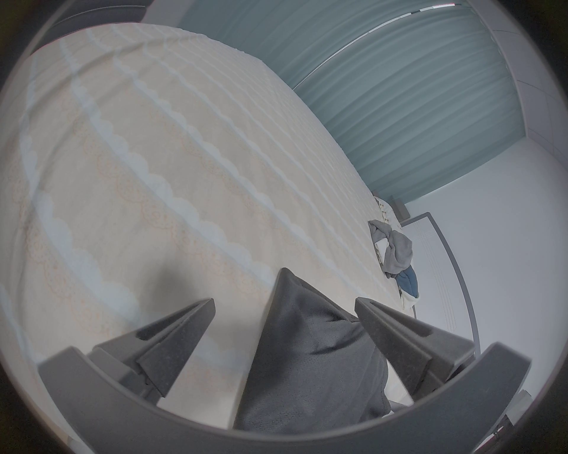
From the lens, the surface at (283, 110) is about 40.5 cm away.
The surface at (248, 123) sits 22.5 cm from the camera.
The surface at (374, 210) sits 89.2 cm from the camera.
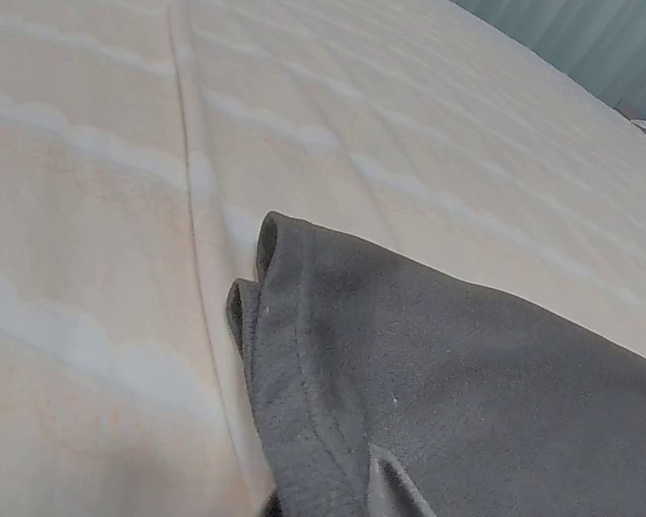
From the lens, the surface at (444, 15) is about 72.0 cm away.
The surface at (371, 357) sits 11.1 cm from the camera.
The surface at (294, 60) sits 25.6 cm from the camera.
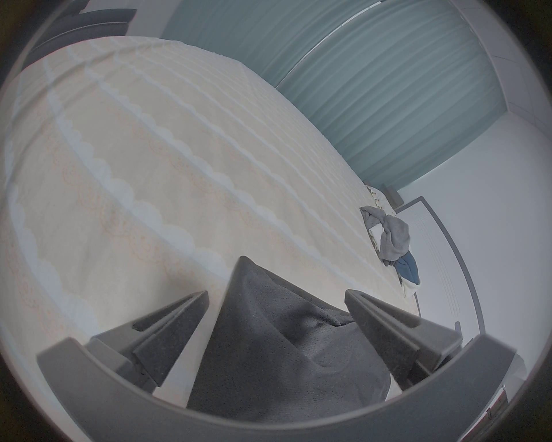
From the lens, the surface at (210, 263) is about 10.2 cm away.
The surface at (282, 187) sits 21.5 cm from the camera.
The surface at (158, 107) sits 12.5 cm from the camera.
